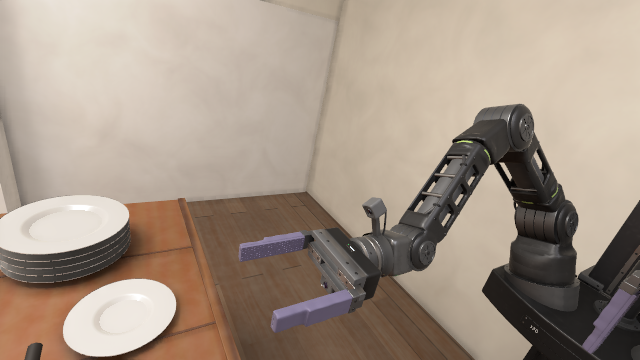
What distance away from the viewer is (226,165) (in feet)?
8.60

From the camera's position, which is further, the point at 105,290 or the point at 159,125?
the point at 159,125

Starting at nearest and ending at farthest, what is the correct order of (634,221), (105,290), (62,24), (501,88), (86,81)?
(105,290) → (634,221) → (501,88) → (62,24) → (86,81)

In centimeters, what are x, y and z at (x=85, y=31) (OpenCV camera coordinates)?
(-137.3, -87.0, 180.7)

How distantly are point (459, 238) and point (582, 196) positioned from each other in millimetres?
618

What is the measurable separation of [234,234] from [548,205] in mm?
2014

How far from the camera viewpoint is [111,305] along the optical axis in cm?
67.0

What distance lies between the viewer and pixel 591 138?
122.4cm

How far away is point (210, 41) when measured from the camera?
215.3 centimetres

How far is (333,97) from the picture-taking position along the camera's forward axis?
2709 millimetres

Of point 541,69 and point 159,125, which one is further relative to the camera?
point 159,125

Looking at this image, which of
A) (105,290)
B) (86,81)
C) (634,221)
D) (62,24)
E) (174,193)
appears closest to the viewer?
(105,290)

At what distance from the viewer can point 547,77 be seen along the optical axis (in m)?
1.34

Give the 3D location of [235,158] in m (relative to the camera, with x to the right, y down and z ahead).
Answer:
(-0.721, -0.183, 2.634)

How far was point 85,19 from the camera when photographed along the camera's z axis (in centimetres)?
178.5

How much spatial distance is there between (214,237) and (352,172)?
117.6cm

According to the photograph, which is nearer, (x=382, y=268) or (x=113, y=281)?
(x=382, y=268)

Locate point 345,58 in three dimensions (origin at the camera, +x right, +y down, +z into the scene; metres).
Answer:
(0.209, -0.998, 2.535)

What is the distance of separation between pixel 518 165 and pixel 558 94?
0.93 meters

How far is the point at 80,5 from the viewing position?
1.75 m

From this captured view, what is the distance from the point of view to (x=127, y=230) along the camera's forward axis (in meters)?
0.82

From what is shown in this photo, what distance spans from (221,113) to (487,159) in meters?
2.19

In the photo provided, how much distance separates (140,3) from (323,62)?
1364mm
